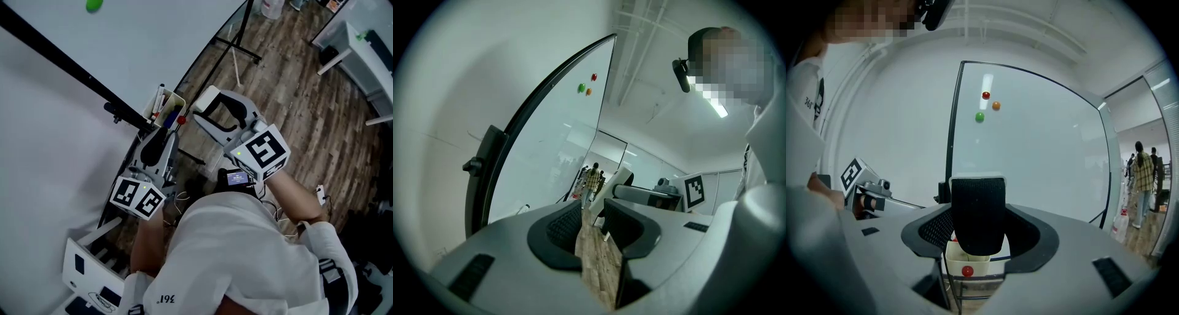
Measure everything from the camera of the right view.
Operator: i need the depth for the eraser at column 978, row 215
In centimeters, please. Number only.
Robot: 8.5
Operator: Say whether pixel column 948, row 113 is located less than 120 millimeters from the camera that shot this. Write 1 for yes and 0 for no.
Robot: 0
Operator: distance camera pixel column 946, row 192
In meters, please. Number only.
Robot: 0.270
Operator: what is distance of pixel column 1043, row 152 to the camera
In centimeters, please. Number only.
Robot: 32.0
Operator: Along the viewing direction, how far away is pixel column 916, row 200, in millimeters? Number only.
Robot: 269
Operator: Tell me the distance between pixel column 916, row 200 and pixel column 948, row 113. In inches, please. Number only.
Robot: 12.9
